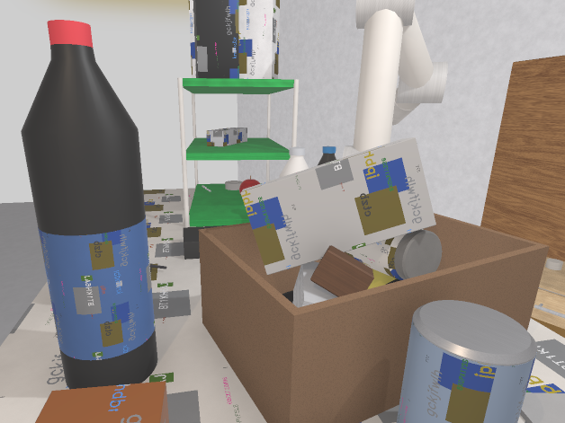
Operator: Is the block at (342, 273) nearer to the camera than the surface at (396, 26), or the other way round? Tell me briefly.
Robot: The block at (342, 273), it seems.
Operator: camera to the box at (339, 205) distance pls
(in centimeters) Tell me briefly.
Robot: 38.8 cm or so.
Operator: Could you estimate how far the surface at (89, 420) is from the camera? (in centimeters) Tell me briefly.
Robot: Close to 20.6 cm.
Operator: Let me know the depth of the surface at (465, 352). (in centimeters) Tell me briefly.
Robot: About 23.3 cm from the camera.
